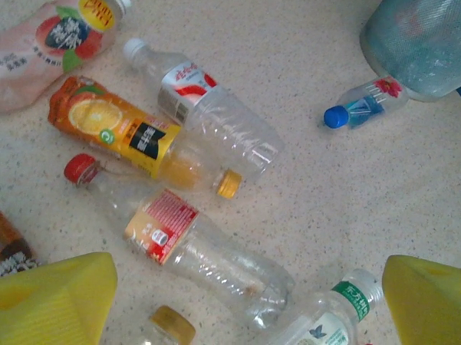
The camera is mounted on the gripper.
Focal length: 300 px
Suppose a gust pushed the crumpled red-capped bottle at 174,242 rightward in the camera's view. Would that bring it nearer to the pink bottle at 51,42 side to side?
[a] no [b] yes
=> a
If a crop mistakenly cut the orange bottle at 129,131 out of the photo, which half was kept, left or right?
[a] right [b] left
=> a
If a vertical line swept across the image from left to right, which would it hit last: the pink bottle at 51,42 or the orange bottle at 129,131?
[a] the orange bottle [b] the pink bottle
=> a
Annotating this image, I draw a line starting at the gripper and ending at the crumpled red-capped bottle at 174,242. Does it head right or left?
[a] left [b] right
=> a
